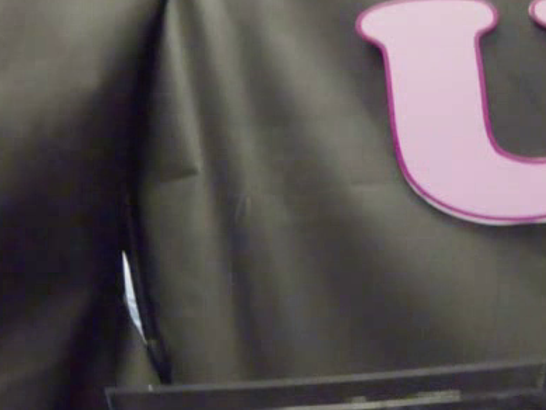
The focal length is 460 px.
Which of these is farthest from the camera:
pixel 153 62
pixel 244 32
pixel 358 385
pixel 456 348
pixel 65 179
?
pixel 244 32

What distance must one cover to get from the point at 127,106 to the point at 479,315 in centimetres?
42.8

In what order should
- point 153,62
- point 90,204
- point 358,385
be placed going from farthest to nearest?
point 153,62 → point 90,204 → point 358,385

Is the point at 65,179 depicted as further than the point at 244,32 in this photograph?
No

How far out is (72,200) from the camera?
1.176 ft

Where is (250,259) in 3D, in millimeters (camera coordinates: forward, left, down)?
(476, 24, 63)

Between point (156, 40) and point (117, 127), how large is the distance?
0.13 meters

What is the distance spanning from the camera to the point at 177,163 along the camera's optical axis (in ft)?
1.50

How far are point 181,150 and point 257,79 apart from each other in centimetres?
13.1

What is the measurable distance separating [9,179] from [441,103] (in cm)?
39.9

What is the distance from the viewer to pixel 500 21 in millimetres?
419

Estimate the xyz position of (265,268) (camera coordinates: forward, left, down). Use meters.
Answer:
(0.477, 0.008, 0.075)

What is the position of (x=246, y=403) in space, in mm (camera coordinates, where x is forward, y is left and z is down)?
(219, 18, 117)

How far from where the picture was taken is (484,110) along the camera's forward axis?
16.76 inches

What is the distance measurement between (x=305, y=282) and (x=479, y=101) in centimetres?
28.2

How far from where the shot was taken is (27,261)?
0.999 feet

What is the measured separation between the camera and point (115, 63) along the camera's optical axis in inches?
16.01

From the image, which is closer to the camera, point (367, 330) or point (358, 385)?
point (358, 385)

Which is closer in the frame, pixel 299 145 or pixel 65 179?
pixel 65 179

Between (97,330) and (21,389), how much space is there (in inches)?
4.49

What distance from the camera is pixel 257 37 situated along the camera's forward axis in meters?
0.51

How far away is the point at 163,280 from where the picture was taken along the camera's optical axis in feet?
1.48

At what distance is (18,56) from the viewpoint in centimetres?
31.2
